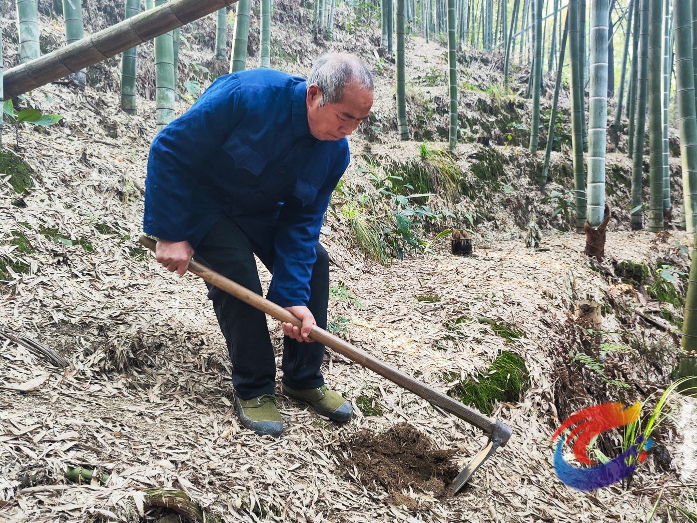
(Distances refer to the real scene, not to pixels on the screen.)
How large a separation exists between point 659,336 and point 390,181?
9.01ft

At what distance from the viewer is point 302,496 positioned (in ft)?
5.90

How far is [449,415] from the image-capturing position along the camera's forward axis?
2.46 metres

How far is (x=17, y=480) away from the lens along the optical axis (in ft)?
4.81

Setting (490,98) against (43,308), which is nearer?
(43,308)

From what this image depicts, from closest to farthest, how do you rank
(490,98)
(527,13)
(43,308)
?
(43,308)
(490,98)
(527,13)

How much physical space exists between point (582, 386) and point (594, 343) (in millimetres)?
537

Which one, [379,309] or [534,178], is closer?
[379,309]

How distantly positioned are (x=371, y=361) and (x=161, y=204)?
3.13 ft

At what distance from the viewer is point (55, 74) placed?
311 cm

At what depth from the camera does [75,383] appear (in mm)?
2035

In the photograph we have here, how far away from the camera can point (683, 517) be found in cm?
218

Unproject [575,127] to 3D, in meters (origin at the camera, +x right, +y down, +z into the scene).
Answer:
(2.46, -1.45, 5.75)

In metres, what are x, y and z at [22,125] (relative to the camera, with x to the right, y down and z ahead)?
(-2.11, -0.88, 3.66)

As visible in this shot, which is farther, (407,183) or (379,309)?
(407,183)

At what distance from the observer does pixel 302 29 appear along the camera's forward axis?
30.8 feet

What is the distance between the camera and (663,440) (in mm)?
2786

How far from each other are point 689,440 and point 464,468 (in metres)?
1.57

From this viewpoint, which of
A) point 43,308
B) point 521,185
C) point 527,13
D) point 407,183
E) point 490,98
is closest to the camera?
point 43,308

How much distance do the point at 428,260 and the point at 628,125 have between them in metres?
8.08

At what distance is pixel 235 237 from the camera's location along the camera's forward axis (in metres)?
2.12

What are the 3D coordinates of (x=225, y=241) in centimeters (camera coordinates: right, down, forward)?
(-46, -7, 209)

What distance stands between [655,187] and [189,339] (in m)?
5.95
